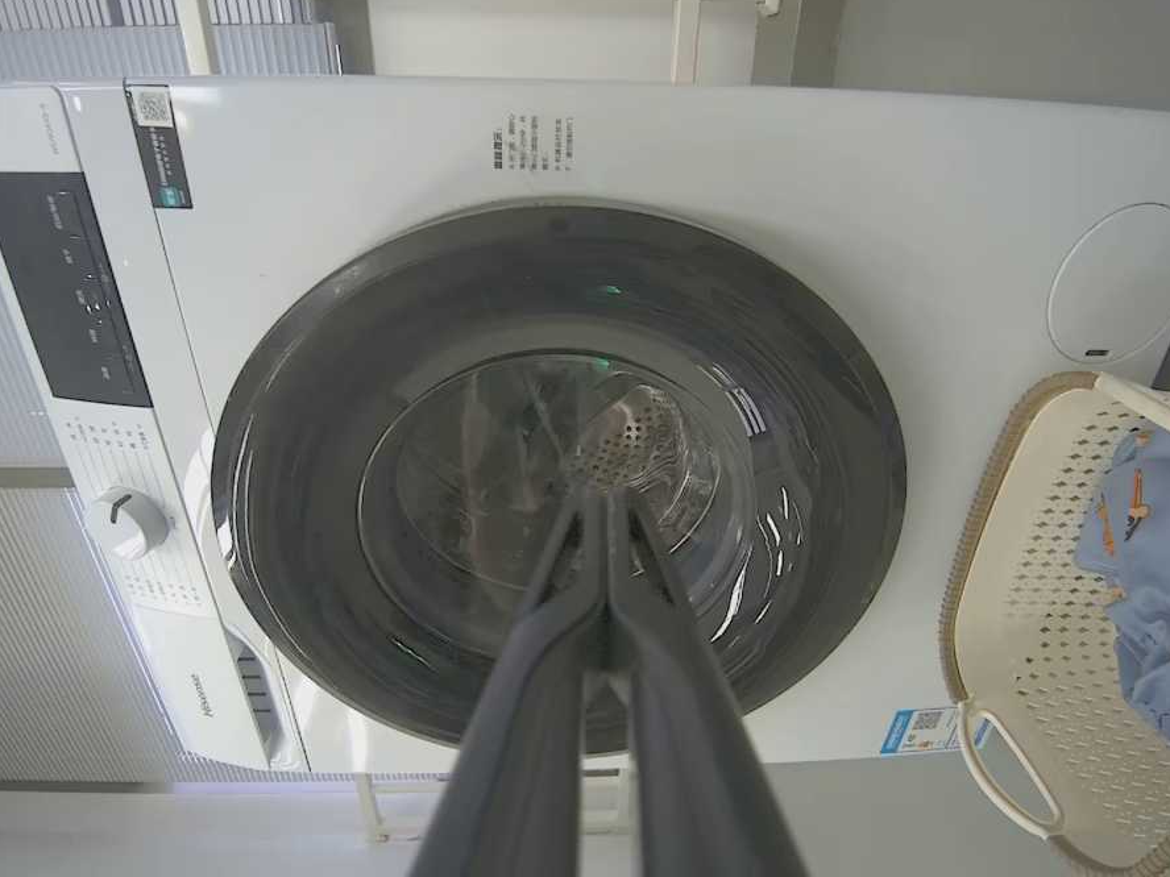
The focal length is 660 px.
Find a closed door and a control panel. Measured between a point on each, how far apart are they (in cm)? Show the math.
Closed door: pixel (298, 362), depth ≈ 37.6 cm
Control panel: pixel (59, 283), depth ≈ 39.0 cm
Gap in the image plane ≈ 16.4 cm
Depth gap = 39.0 - 37.6 = 1.4 cm
Straight-line distance = √(gap in the image plane² + depth gap²) = √(16.4² + 1.4²) = 16.5 cm
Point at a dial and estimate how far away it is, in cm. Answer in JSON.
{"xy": [127, 522], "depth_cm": 44.8}
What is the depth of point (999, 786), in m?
0.427
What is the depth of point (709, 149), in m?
0.359
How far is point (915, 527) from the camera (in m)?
0.481
